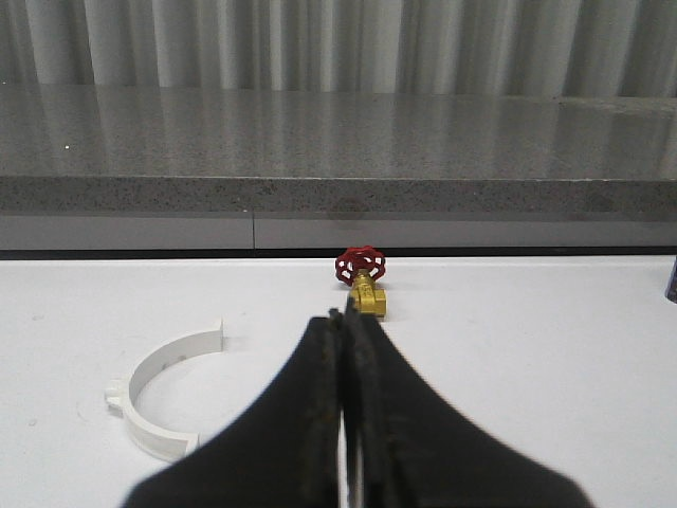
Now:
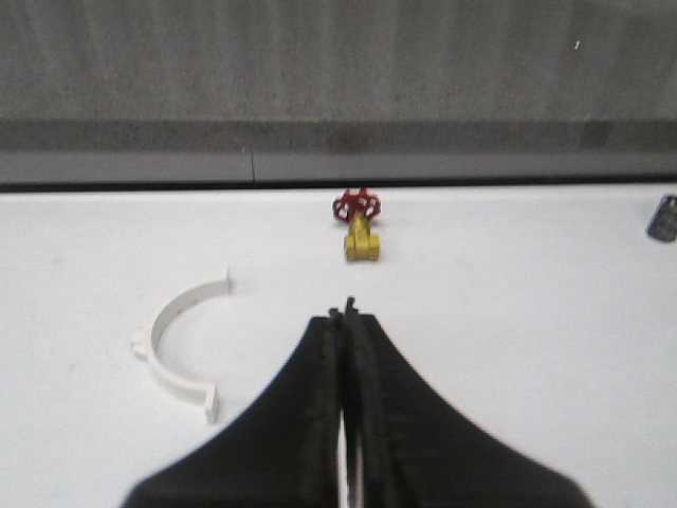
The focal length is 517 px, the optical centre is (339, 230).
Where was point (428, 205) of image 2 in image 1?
[435, 271]
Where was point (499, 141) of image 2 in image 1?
[503, 207]
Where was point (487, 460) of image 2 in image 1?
on the gripper
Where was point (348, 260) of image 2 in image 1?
hidden
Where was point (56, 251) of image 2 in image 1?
[38, 308]
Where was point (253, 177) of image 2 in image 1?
[253, 246]
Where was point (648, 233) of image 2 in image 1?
[668, 297]
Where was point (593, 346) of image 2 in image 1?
[630, 402]
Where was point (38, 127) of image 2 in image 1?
[39, 187]
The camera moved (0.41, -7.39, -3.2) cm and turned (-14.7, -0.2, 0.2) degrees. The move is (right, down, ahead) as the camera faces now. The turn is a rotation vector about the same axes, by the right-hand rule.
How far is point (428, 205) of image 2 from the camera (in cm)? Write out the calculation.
Match in image 1: (435, 271)
Lens distortion: small
Without the rotation = (435, 271) rotated by (14.7, 0.2, -0.2) degrees = (438, 137)
Shift in y = 137 - 205 = -68 px
Pixels from centre = 137 - 230 = -93 px
Depth = (focal length × move down - pixels from centre × move ahead) / shift = (517 × (-7.39) - (-93) × (-3.2)) / (-68) = (-3820.63 - 297.6) / (-68) = -4118.23 / (-68) = 60.6 cm
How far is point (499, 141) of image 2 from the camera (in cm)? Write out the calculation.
Match in image 1: (503, 207)
Lens distortion: small
Without the rotation = (503, 207) rotated by (14.7, 0.2, -0.2) degrees = (512, 69)
Shift in y = 69 - 141 = -72 px
Pixels from centre = 69 - 230 = -161 px
Depth = (focal length × move down - pixels from centre × move ahead) / shift = (517 × (-7.39) - (-161) × (-3.2)) / (-72) = (-3820.63 - 515.2) / (-72) = -4335.83 / (-72) = 60.2 cm
